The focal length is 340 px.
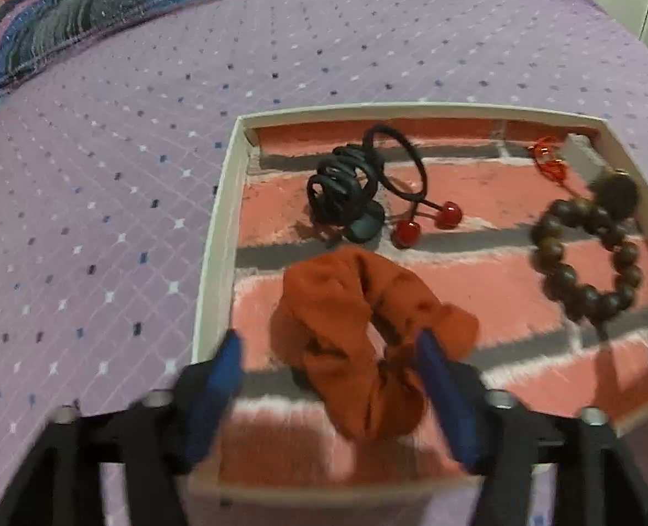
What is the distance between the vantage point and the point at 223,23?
0.447 metres

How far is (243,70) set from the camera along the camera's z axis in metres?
0.333

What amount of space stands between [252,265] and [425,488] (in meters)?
0.156

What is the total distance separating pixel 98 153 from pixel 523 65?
51.2 cm

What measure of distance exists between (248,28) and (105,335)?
0.461 metres

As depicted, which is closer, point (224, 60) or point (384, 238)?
point (384, 238)

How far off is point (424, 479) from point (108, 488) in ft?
0.586

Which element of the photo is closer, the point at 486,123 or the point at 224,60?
the point at 486,123

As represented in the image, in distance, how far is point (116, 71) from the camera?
1.349ft

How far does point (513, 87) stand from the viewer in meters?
0.288

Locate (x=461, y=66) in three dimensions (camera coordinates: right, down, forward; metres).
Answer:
(0.154, -0.217, 0.309)

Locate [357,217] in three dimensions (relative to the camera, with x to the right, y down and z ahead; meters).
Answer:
(0.020, -0.027, 0.202)

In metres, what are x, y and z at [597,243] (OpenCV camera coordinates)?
(0.203, -0.011, 0.191)

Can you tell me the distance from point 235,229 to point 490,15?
564 mm

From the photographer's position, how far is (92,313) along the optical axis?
197 mm

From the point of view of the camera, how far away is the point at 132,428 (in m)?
0.063

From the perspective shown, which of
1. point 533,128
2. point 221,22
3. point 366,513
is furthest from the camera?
point 221,22

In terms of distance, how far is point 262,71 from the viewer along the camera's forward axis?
32.8cm

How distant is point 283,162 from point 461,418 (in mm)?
218

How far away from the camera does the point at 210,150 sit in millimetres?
263

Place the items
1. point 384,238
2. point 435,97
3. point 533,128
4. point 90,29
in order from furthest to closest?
point 90,29 → point 435,97 → point 533,128 → point 384,238

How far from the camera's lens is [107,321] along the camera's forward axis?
0.193 metres

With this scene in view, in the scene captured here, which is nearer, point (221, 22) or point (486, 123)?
point (486, 123)
